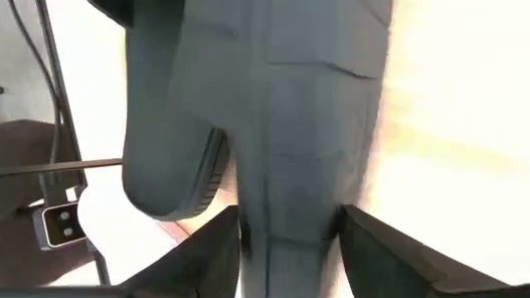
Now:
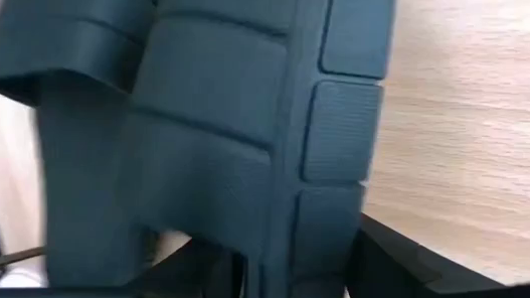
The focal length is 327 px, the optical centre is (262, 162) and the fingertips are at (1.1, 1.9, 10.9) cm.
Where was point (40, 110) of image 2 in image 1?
[129, 31]
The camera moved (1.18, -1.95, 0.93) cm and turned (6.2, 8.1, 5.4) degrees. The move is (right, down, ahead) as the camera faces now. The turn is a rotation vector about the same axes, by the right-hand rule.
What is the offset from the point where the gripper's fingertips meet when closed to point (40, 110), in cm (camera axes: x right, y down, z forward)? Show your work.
In image 1: (129, 31)
Lens distortion: small
With the camera's turn undone = (129, 31) rotated by (-6.2, -8.1, -5.4) degrees = (67, 78)
Shift in y = 78 − 110 = -32 px
Pixels from centre = 78 − 162 = -84 px
Depth = (focal length × move down − pixels from centre × move ahead) / shift = (327 × (-1.95) − (-84) × 0.93) / (-32) = (-637.65 − (-78.12)) / (-32) = -559.53 / (-32) = 17.5 cm
Right of the camera ≈ -12.1 cm
Down from the camera ≈ -2.8 cm
Offset = (right, down, depth) − fingertips = (-12.1, -2.8, 17.5) − (1.1, 1.9, 10.9) = (-13.2, -4.7, 6.6) cm
Between the fingers? no
